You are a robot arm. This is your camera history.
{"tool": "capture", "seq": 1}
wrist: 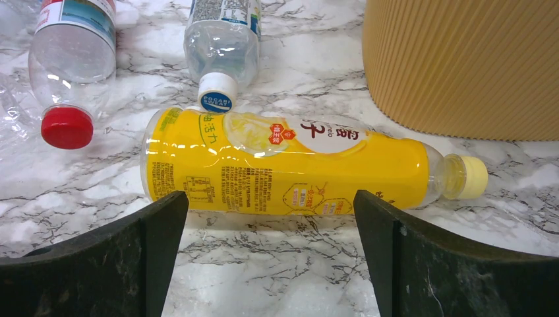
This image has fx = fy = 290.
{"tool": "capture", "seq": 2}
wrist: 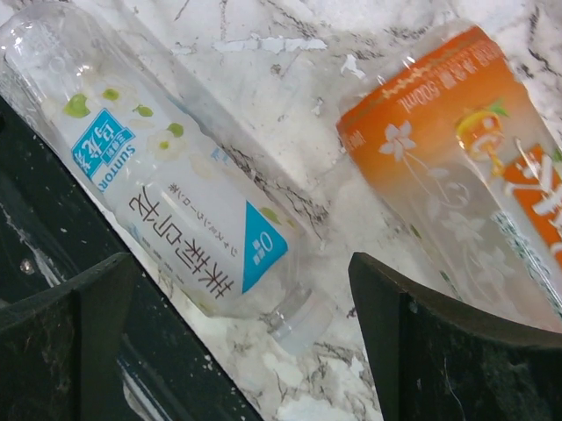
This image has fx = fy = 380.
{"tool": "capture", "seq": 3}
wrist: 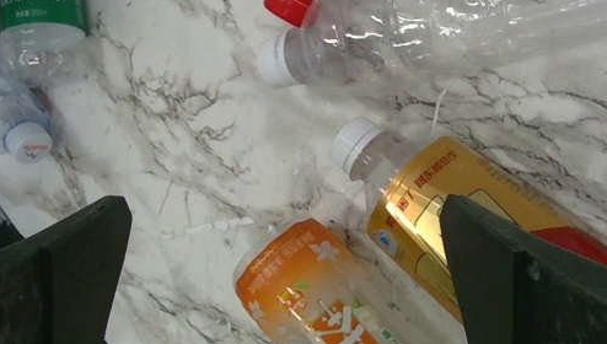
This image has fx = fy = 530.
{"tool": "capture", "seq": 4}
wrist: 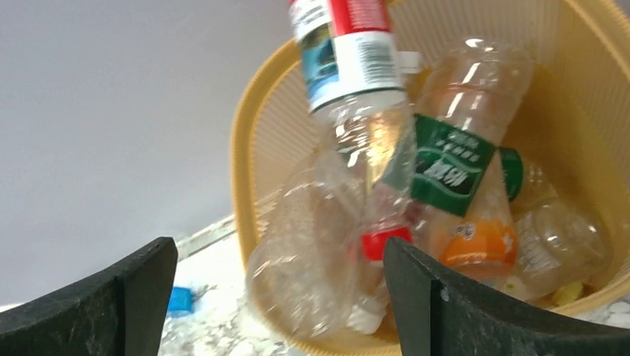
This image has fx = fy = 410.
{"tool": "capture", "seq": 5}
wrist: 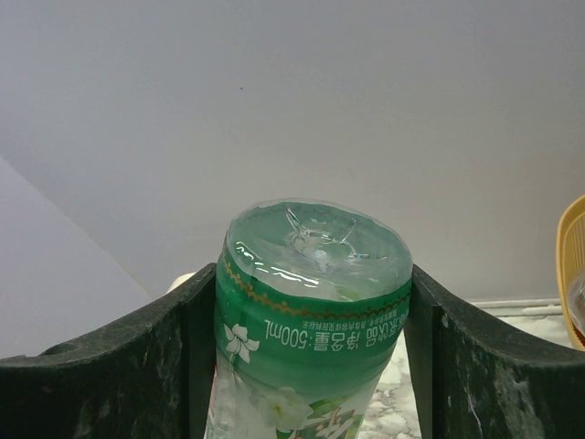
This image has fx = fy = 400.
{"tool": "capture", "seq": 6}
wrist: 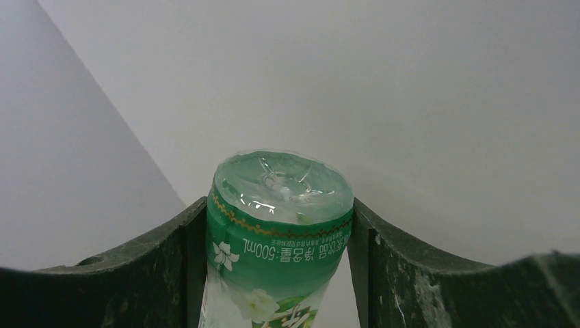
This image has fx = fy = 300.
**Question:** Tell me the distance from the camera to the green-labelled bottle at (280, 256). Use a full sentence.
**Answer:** Seen from the camera, the green-labelled bottle at (280, 256) lies at a depth of 4.2 inches.

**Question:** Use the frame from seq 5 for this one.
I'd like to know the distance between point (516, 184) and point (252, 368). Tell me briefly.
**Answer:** Straight-line distance, point (516, 184) to point (252, 368): 20.4 inches.

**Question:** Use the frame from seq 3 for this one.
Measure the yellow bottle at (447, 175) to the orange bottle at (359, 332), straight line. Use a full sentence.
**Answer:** The 3D distance between the yellow bottle at (447, 175) and the orange bottle at (359, 332) comes to 3.5 inches.

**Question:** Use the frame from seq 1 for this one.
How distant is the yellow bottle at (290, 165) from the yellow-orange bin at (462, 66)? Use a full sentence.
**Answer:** Between the yellow-orange bin at (462, 66) and the yellow bottle at (290, 165), the distance is 5.2 inches.

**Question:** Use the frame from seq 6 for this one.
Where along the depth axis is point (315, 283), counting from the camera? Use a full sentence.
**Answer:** From the lens, point (315, 283) is about 4.6 inches away.

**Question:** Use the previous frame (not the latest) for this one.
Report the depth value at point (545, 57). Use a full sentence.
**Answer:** Point (545, 57) appears at a camera distance of 15.7 inches.

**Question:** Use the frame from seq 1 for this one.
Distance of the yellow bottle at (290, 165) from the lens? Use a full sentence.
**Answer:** Looking through the camera, the yellow bottle at (290, 165) is about 6.5 inches away.

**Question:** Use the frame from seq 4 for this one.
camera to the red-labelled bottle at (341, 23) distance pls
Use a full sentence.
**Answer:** The z-distance from the camera to the red-labelled bottle at (341, 23) is 9.7 inches.

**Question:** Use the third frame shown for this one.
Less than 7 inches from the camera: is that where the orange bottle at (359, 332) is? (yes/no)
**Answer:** no

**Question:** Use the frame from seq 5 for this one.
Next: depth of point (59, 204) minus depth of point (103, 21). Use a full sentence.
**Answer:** Along the viewing axis, point (59, 204) lies beyond point (103, 21) by 14.0 inches.

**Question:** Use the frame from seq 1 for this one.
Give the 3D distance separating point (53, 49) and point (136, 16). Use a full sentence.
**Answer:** The real-world distance between point (53, 49) and point (136, 16) is approximately 5.5 inches.

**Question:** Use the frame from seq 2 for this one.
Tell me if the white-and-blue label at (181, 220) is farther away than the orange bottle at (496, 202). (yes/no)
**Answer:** yes

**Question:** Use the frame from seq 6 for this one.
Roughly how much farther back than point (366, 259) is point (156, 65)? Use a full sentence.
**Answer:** Depth-wise, point (156, 65) exceeds point (366, 259) by 9.0 inches.

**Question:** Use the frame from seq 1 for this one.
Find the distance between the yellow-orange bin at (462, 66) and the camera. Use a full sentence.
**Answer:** Along the camera's viewing axis, the yellow-orange bin at (462, 66) is 7.3 inches out.

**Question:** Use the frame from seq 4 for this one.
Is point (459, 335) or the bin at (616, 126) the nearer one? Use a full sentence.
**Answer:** In the depth comparison of point (459, 335) and the bin at (616, 126), the closer one is point (459, 335).

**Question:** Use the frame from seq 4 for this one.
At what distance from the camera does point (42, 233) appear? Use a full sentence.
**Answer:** The distance between the lens and point (42, 233) is 23.7 inches.

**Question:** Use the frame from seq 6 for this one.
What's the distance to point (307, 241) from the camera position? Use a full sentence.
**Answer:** From the lens, point (307, 241) is about 4.2 inches away.

